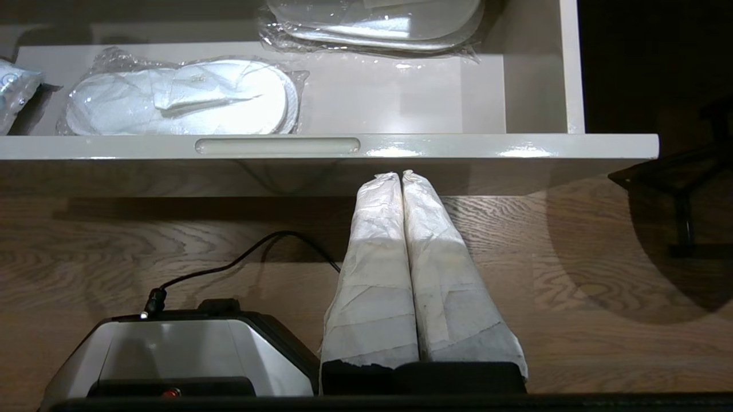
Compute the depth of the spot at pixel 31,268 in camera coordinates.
about 85.4 centimeters
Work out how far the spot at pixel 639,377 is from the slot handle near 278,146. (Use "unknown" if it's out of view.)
about 93.8 centimeters
